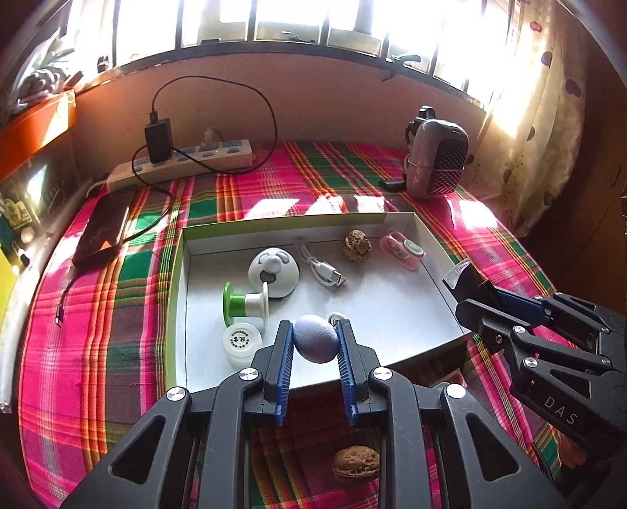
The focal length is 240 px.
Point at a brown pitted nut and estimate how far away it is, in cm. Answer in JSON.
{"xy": [357, 248], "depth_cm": 21.3}
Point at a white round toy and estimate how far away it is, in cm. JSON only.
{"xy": [275, 267], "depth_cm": 18.8}
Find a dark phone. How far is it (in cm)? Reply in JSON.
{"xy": [109, 219], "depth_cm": 22.0}
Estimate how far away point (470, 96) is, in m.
0.441
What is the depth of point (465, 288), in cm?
13.4
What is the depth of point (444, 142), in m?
0.269
